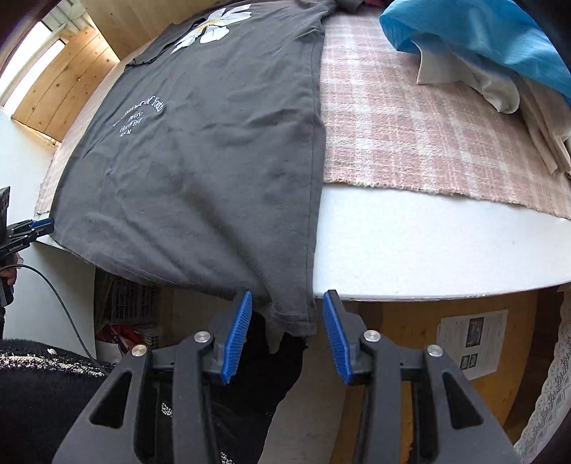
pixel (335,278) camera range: 133 millimetres
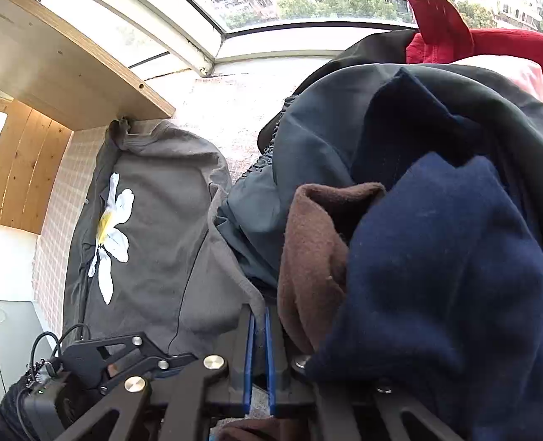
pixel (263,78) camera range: 316 millimetres
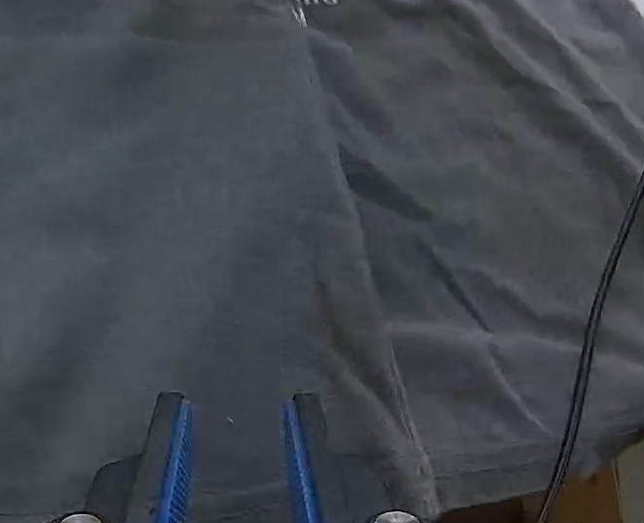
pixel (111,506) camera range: 80 millimetres
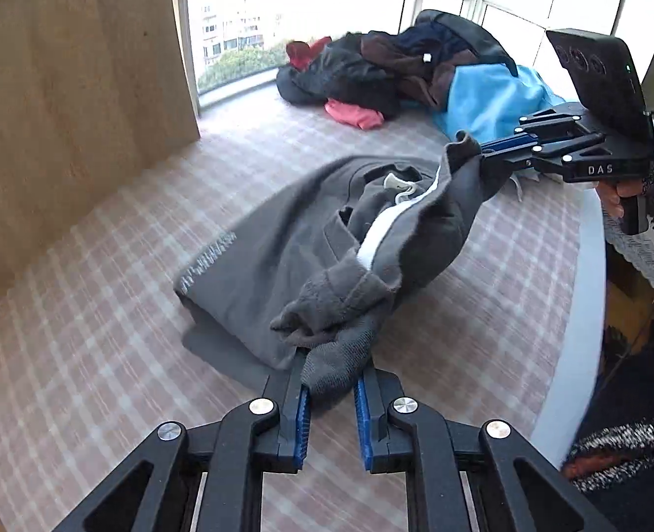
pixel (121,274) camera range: 279 millimetres
